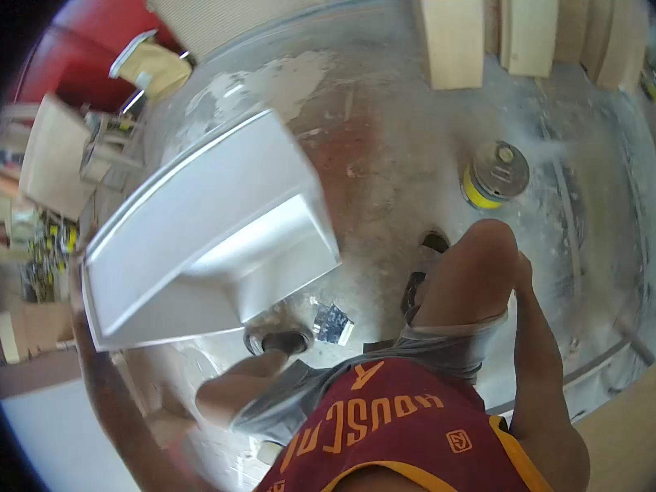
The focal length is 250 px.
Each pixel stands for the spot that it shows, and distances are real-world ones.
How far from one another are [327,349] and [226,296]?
1.267 feet

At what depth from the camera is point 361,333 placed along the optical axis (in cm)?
80.1

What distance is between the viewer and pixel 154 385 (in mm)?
1158

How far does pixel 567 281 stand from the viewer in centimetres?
57.3

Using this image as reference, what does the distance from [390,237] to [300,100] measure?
667 millimetres

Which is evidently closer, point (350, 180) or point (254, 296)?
point (254, 296)

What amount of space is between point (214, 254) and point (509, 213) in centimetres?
92.2

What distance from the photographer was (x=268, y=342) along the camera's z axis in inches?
30.80

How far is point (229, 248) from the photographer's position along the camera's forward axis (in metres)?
0.675

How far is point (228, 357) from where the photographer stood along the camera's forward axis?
947 millimetres

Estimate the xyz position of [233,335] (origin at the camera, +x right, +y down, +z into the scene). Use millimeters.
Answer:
(-390, 353, 923)

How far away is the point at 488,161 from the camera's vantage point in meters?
0.528

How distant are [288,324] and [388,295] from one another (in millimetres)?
374

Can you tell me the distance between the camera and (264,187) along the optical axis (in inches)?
10.25

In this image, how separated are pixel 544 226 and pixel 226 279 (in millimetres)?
1061

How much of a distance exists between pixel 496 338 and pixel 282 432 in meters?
0.665

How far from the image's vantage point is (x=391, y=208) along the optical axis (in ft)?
2.575

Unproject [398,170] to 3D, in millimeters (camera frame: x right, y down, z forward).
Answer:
(228, -254, 788)

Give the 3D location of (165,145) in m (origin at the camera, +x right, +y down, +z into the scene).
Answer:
(-0.964, -0.588, 1.164)
